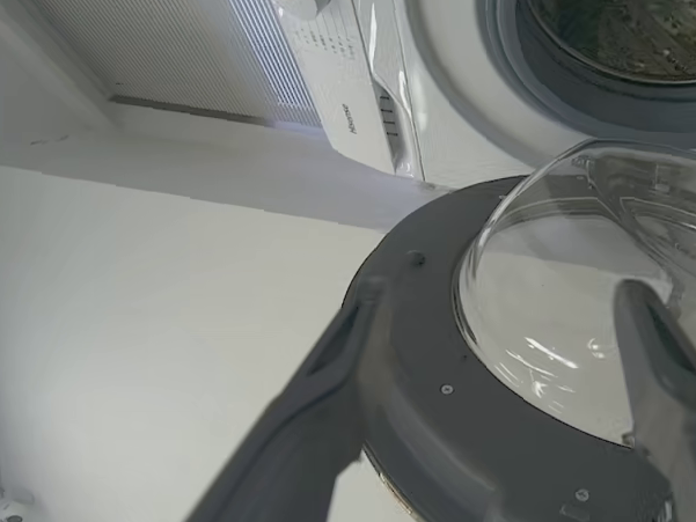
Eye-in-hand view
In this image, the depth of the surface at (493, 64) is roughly 19.0 inches.
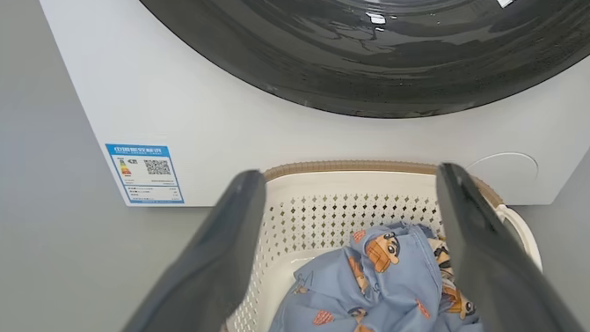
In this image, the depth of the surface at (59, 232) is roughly 22.3 inches.
